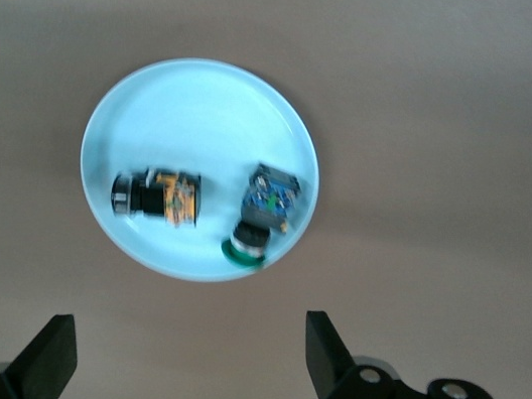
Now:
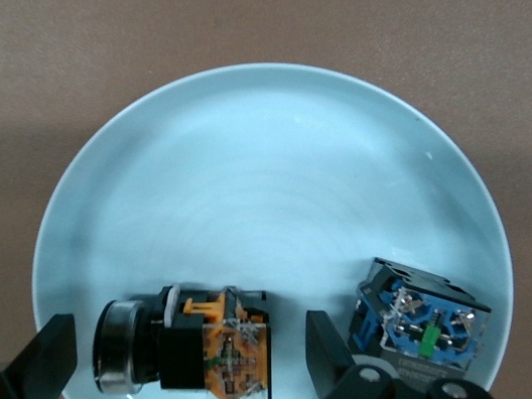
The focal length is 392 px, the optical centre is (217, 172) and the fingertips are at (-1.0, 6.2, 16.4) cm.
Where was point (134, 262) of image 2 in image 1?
[133, 152]
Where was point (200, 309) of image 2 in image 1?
[164, 180]
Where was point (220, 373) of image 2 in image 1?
[171, 210]
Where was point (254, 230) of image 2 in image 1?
[196, 140]
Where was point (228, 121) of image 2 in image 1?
[186, 84]
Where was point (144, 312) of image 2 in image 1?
[136, 180]
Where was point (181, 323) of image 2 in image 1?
[154, 187]
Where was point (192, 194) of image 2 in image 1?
[165, 119]
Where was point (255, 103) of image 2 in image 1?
[202, 75]
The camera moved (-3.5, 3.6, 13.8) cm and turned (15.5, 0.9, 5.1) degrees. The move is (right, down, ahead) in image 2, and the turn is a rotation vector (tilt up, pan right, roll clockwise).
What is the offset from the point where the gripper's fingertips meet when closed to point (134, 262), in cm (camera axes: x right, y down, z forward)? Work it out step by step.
In image 1: (133, 152)
Lens distortion: small
Without the rotation = (133, 152) rotated by (-15.5, -0.9, -5.1) degrees = (128, 268)
Disparity in x = 128 - 134 = -6 px, too small to triangulate
Estimated depth ≈ 16.8 cm
Right of the camera = (x - centre x) × depth / focal length = (134 - 217) × 16.8 / 392 = -3.6 cm
Down from the camera = (y - centre y) × depth / focal length = (262 - 172) × 16.8 / 392 = 3.9 cm
From the fingertips = (right, down, depth) - fingertips = (-3.6, 3.9, 16.8) - (-1.0, 6.2, 16.4) = (-2.6, -2.3, 0.4) cm
Between the fingers? no
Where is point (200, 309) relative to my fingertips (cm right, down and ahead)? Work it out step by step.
In image 1: (164, 180)
Lens distortion: small
Without the rotation = (164, 180) rotated by (-15.5, -0.9, -5.1) degrees = (161, 295)
Disparity in x = 161 - 200 = -39 px
Pixels from centre = 161 - 217 = -56 px
Depth = (focal length × move right - pixels from centre × move ahead) / disparity = (392 × (-3.5) - (-56) × 13.8) / (-39) = (-1372 - (-772.8)) / (-39) = -599.2 / (-39) = 15.4 cm
Right of the camera = (x - centre x) × depth / focal length = (200 - 217) × 15.4 / 392 = -0.7 cm
Down from the camera = (y - centre y) × depth / focal length = (309 - 172) × 15.4 / 392 = 5.4 cm
From the fingertips = (right, down, depth) - fingertips = (-0.7, 5.4, 15.4) - (-1.0, 6.2, 16.4) = (0.3, -0.8, -1.0) cm
Between the fingers? yes
